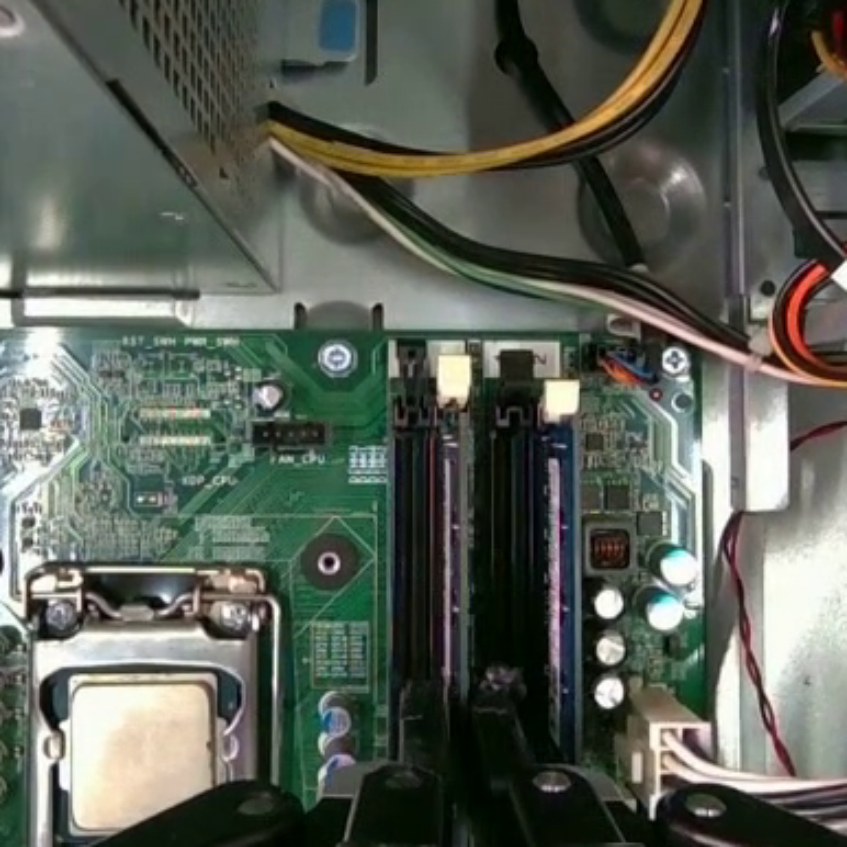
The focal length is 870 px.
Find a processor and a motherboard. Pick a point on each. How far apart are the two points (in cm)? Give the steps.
Processor: pixel (150, 751), depth ≈ 17.7 cm
Motherboard: pixel (163, 477), depth ≈ 18.5 cm
Difference in the image plane ≈ 5.5 cm
Depth difference = 18.5 - 17.7 = 0.8 cm
Distance = √(difference in the image plane² + depth difference²) = √(5.5² + 0.8²) = 5.6 cm
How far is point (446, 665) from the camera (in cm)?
16.9
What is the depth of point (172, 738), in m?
0.177
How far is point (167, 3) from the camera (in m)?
0.092
